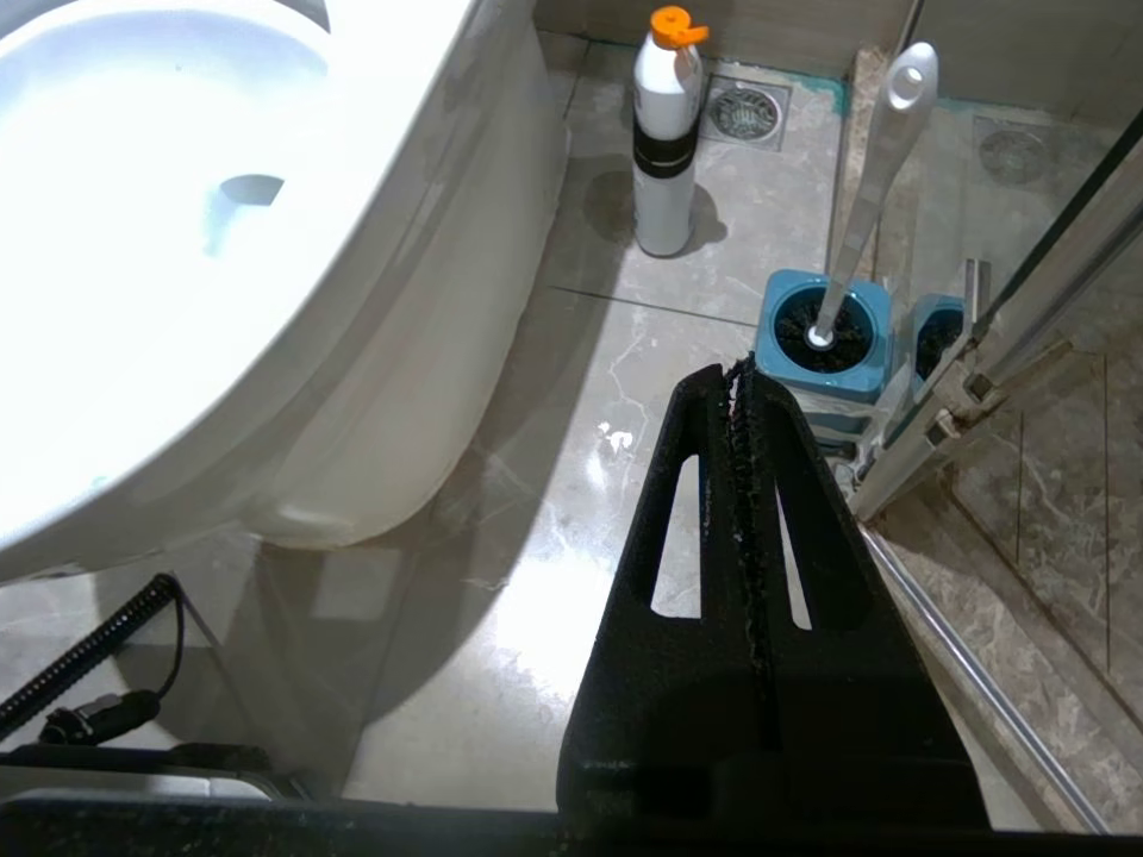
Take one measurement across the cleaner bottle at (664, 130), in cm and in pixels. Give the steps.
Real size: about 6.0 cm
Edge pixels: (632, 128), (699, 133)
Apparent size = sqrt((699 - 632)^2 + (133 - 128)^2) = 67 px
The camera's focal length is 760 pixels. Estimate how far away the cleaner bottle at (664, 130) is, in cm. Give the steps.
Depth = focal length * real size / apparent size = 760 * 6.0 / 67 = 68.1 cm
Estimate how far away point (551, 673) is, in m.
0.67
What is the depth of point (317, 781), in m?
0.64
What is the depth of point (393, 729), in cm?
65.3
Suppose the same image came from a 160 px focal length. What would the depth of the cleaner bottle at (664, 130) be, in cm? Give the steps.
Depth = focal length * real size / apparent size = 160 * 6.0 / 67 = 14.3 cm
